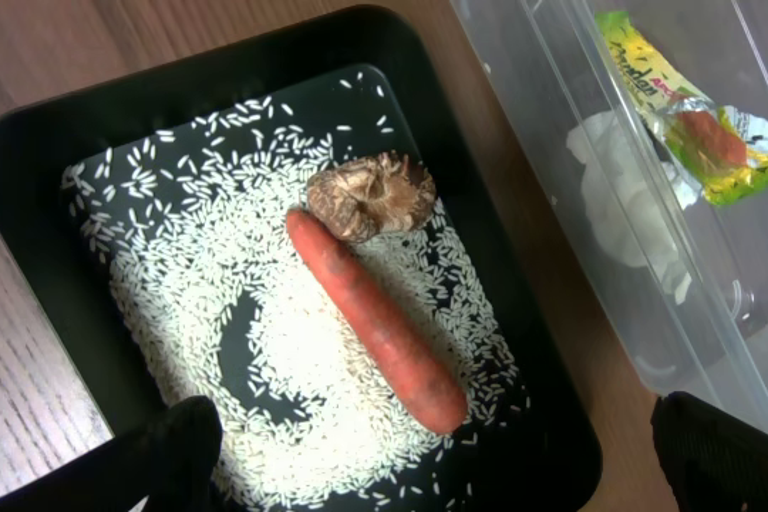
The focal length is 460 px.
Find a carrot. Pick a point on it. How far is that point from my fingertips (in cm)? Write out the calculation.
Where the fingertips would meet: at (433, 421), depth: about 9.5 cm
Carrot: at (430, 396), depth: about 22.4 cm
Forward = object depth - fingertip depth = 22.4 - 9.5 = 12.9 cm
Right of the fingertips: about -0.3 cm
Down from the fingertips: about 3.3 cm
Total distance = sqrt(forward^2 + right^2 + down^2) = sqrt(12.9^2 + (-0.3)^2 + 3.3^2) = 13.3 cm
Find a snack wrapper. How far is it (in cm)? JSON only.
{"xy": [721, 141], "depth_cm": 23.0}
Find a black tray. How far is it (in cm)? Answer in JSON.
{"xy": [51, 134], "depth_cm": 18.8}
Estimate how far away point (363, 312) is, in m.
0.22
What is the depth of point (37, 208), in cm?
19.4
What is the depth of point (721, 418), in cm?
7.9
